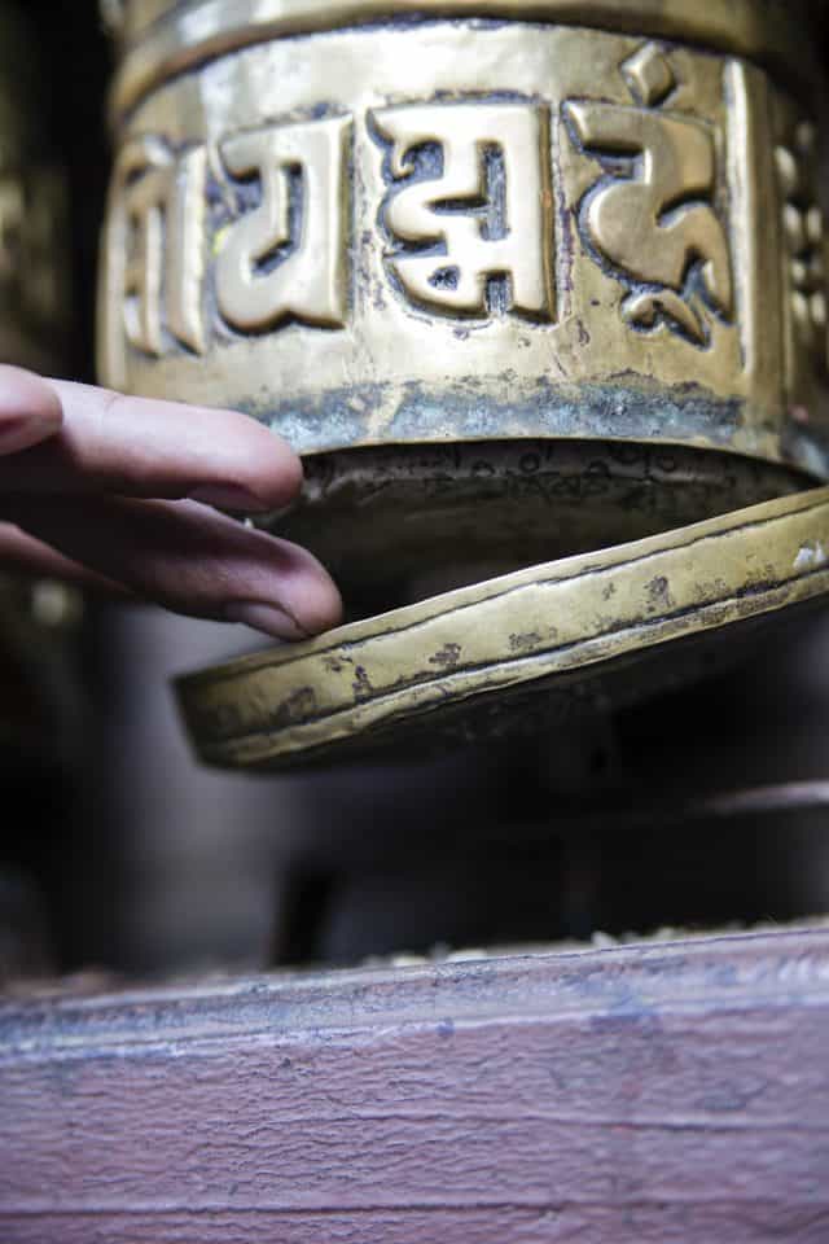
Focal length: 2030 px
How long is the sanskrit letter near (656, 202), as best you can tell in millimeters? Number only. 60
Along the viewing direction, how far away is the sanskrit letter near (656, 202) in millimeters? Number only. 426
